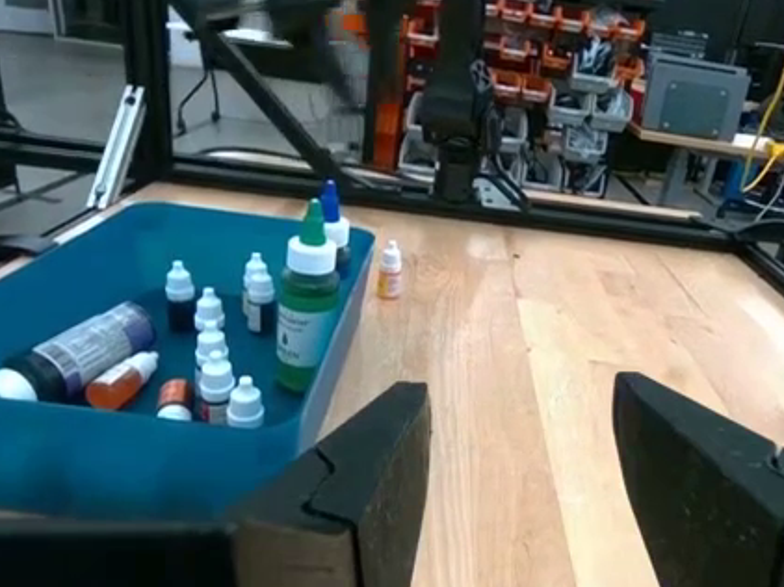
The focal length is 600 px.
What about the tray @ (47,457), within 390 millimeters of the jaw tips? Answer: yes
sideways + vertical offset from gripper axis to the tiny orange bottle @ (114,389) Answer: left: 19.9 centimeters, then down: 10.4 centimeters
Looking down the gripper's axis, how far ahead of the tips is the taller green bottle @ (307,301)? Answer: 22.8 centimeters
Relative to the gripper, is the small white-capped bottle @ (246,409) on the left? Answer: yes
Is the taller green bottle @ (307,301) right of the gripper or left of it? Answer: left
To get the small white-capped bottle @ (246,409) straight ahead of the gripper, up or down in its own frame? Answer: down
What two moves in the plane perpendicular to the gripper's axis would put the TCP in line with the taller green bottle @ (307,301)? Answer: left: 10.3 centimeters, then down: 7.1 centimeters
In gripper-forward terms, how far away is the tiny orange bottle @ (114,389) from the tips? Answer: 18.5 centimeters
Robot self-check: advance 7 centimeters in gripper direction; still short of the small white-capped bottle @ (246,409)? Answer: yes
